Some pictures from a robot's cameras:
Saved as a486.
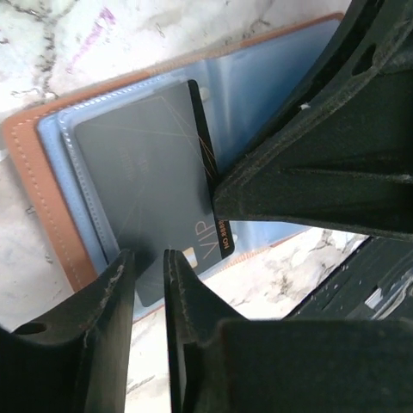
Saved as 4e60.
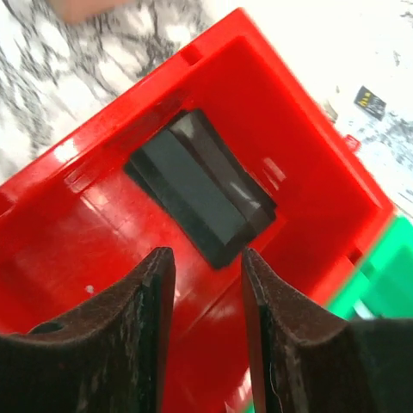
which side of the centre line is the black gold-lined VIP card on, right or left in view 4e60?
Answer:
right
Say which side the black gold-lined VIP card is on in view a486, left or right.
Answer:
left
